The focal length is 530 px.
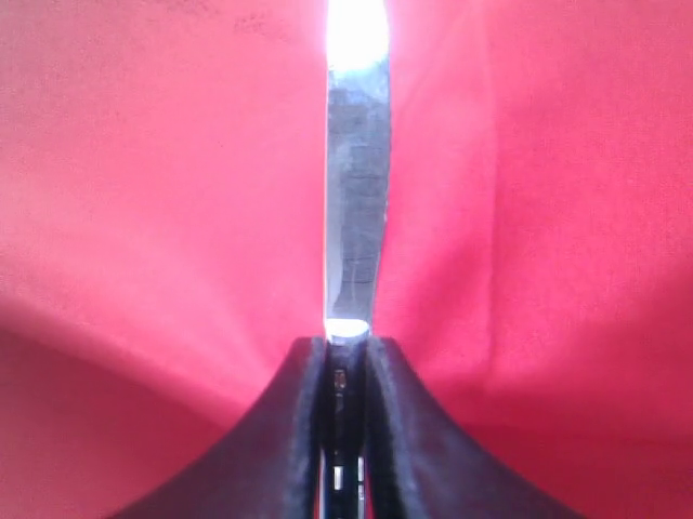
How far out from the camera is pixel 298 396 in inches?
3.47

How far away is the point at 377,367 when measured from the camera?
3.85 inches

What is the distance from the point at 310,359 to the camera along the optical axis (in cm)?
10.1

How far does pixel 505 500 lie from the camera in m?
0.061

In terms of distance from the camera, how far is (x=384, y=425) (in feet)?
0.270

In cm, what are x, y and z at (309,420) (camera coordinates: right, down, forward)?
(-0.5, 2.8, 8.2)

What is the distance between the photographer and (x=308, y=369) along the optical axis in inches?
3.88

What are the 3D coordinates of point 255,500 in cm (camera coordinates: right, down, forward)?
(-1.0, 3.0, 6.1)

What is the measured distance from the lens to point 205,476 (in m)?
0.067

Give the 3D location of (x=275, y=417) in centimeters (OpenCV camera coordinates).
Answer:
(-1.1, 2.8, 8.3)

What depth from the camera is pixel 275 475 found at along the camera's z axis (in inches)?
2.62

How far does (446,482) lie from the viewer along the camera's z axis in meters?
0.066
